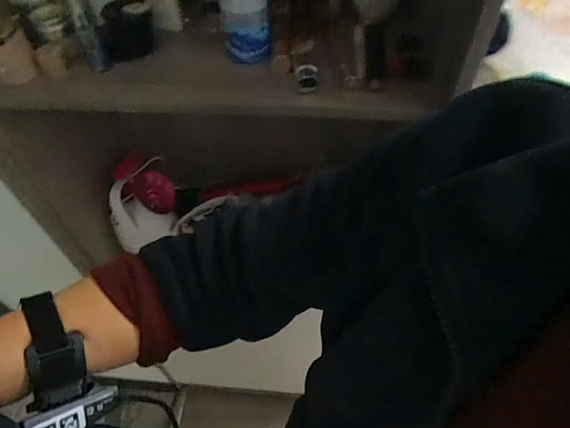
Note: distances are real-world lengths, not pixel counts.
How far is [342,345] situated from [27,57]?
507mm

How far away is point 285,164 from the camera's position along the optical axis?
2.790 ft

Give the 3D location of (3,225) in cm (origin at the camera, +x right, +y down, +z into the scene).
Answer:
(-46.6, 1.8, 66.5)

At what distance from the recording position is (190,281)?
335mm

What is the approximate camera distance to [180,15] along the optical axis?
56.6 cm

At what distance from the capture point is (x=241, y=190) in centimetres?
84.2

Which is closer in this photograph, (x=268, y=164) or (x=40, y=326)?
(x=40, y=326)

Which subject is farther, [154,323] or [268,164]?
[268,164]

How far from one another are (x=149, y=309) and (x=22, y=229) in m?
0.478

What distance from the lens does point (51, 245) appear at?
2.324 ft

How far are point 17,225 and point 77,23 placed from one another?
0.368m

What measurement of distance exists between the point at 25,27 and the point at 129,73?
143mm

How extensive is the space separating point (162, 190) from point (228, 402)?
771mm

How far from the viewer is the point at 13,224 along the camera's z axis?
0.663 metres

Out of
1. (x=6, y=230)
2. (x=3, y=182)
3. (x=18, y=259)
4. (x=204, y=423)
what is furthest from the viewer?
(x=204, y=423)

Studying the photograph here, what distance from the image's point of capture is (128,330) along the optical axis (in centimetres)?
30.7

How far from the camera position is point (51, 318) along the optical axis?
0.958ft

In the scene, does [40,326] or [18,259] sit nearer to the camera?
[40,326]

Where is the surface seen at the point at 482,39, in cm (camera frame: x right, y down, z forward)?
(17.9, -15.8, 36.5)

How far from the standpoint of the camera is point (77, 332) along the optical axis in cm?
29.2

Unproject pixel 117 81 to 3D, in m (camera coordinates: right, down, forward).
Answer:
(-0.212, -0.167, 0.510)

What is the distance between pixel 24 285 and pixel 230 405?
2.268ft

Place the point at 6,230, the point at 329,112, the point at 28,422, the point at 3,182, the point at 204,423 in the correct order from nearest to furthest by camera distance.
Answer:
the point at 28,422 < the point at 329,112 < the point at 3,182 < the point at 6,230 < the point at 204,423
